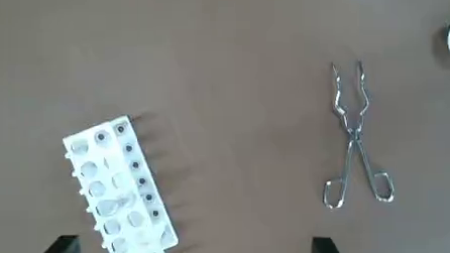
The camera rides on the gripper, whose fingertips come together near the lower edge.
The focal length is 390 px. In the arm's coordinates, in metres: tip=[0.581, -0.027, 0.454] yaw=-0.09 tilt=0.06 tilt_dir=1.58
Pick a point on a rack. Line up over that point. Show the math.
Rack: at (119, 202)
Where the gripper would land: (221, 127)
Error right in the picture: about -0.136 m
Error up in the picture: about -0.092 m
Picture right, in the arm's axes = (cos(yaw), sin(yaw)) = (cos(-0.09), sin(-0.09)) = (0.996, -0.090)
Picture up, in the arm's axes = (-sin(yaw), cos(yaw)) = (0.090, 0.996)
Move = error right * picture right + error up * picture up = -0.136 * (0.996, -0.090) + (-0.092) * (0.090, 0.996) = (-0.144, -0.079) m
New position = tip + move = (0.581, -0.027) + (-0.144, -0.079) = (0.437, -0.106) m
Distance to move = sqrt((-0.144)^2 + (-0.079)^2) = 0.164 m
Lined up before moving (within 0.02 m)? 0.164 >= 0.02, so no
